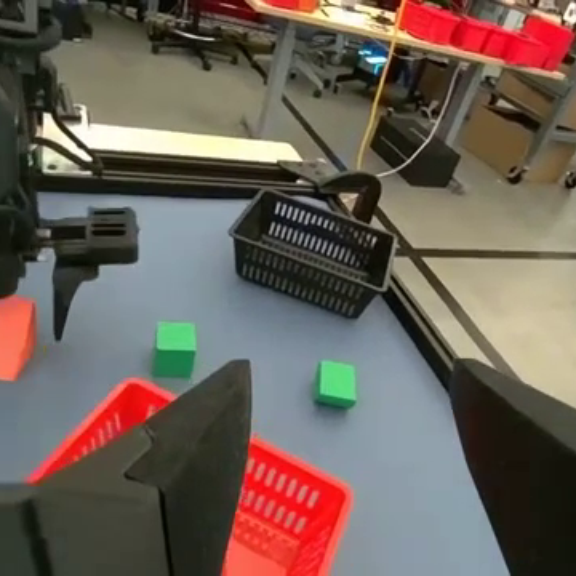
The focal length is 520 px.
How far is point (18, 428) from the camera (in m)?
0.328
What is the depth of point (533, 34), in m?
2.618
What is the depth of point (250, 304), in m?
0.481
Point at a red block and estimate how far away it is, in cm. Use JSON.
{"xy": [5, 341], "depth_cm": 35.4}
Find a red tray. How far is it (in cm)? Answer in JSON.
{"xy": [293, 503], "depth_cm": 30.6}
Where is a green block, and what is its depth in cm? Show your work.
Position in the image: (336, 373)
Edge pixels: (316, 384), (356, 384)
Span in pixels = 356 − 316 = 40 px
Real span ≈ 3.2 cm
Distance from the camera = focal length × real span ÷ span in pixels = 520 × 3.2 ÷ 40 = 41.6 cm
